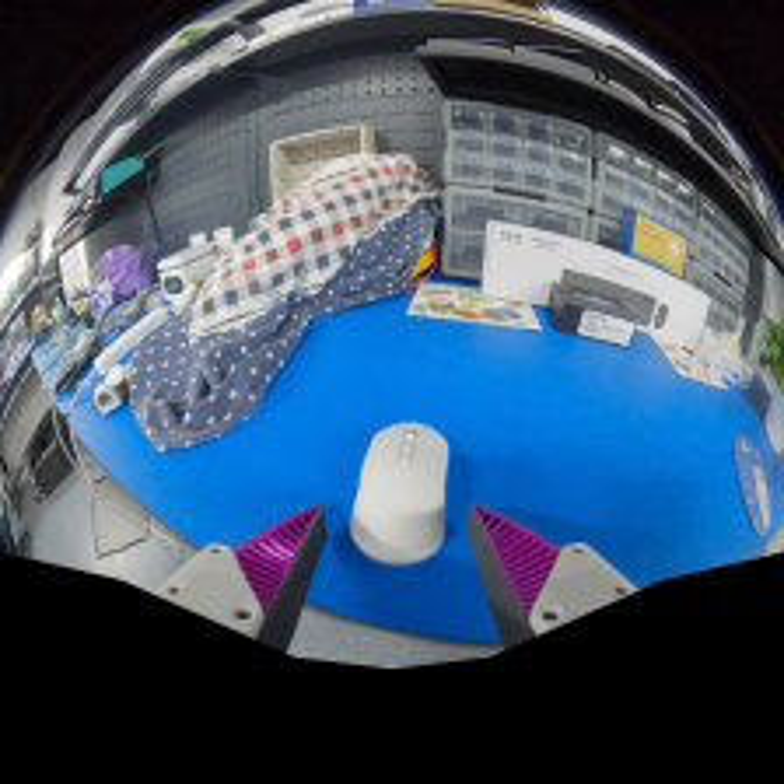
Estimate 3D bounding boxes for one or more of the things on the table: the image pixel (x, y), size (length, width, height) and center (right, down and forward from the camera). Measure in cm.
- white computer mouse: [404, 477], [10.5, 6.0, 3.1], [0.8, 6.7, 21.0] cm

